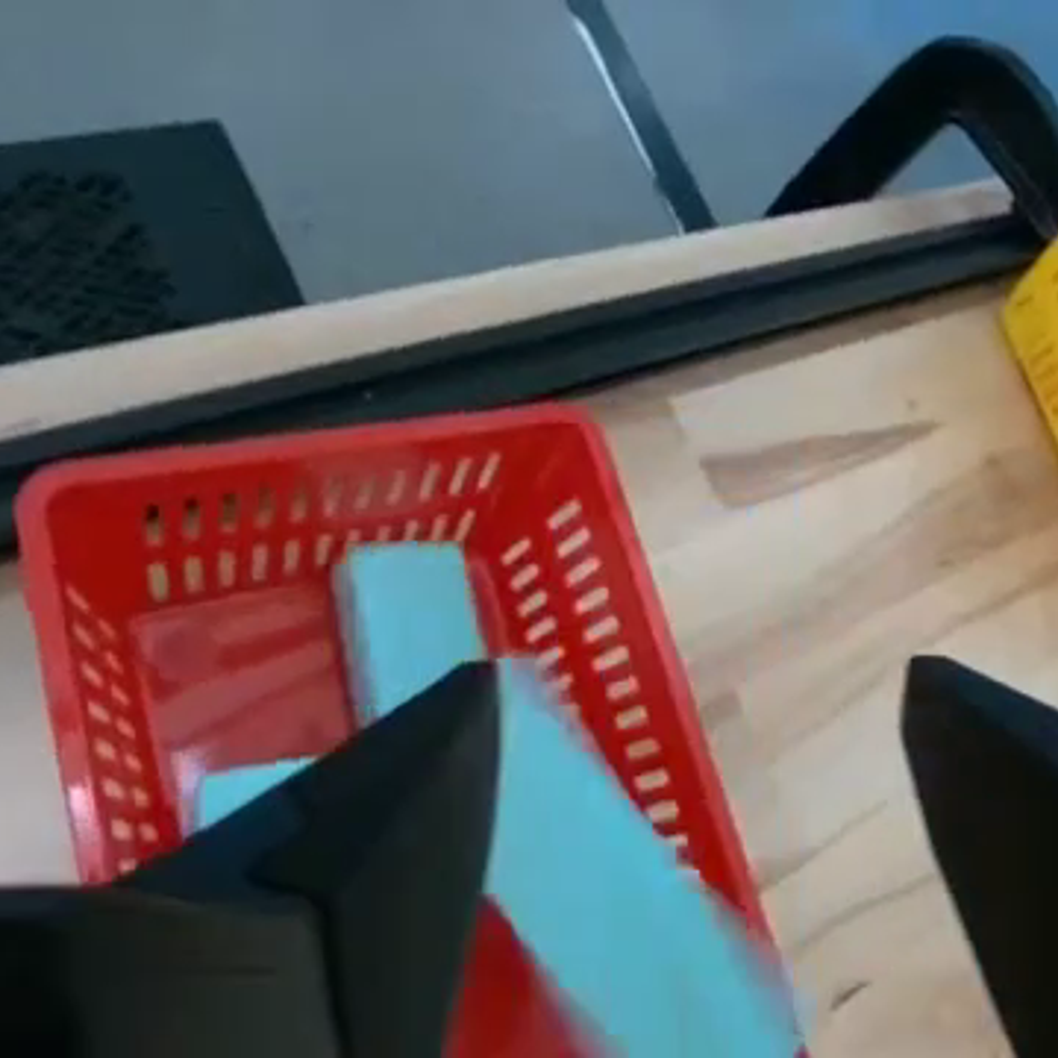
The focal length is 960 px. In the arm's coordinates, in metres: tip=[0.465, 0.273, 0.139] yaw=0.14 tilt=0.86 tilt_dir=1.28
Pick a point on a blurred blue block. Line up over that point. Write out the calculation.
Blurred blue block: at (545, 794)
Going straight down, the gripper lands at: (407, 834)
Offset right in the image ≈ 0.017 m
Offset up in the image ≈ 0.004 m
Image right, in the arm's axes = (cos(yaw), sin(yaw)) = (cos(0.14), sin(0.14)) = (0.990, 0.140)
Image up, in the arm's axes = (-sin(yaw), cos(yaw)) = (-0.140, 0.990)
Move = offset right · image right + offset up · image up = 0.017 · (0.990, 0.140) + 0.004 · (-0.140, 0.990) = (0.016, 0.006) m
Target = tip + move = (0.465, 0.273) + (0.016, 0.006) = (0.481, 0.279) m
Length of the move = √(0.016² + 0.006²) = 0.017 m
Already lined up (within 0.02 m)? 0.017 < 0.02, so yes
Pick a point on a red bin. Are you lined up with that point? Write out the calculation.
Red bin: at (636, 636)
Going straight down, the gripper lands at: (407, 834)
Offset right in the image ≈ 0.035 m
Offset up in the image ≈ 0.038 m
Image right, in the arm's axes = (cos(yaw), sin(yaw)) = (cos(0.14), sin(0.14)) = (0.990, 0.140)
Image up, in the arm's axes = (-sin(yaw), cos(yaw)) = (-0.140, 0.990)
Move = offset right · image right + offset up · image up = 0.035 · (0.990, 0.140) + 0.038 · (-0.140, 0.990) = (0.029, 0.043) m
Target = tip + move = (0.465, 0.273) + (0.029, 0.043) = (0.494, 0.316) m
Length of the move = √(0.029² + 0.043²) = 0.052 m
Lined up (within 0.02 m)? 0.052 ≥ 0.02, so no
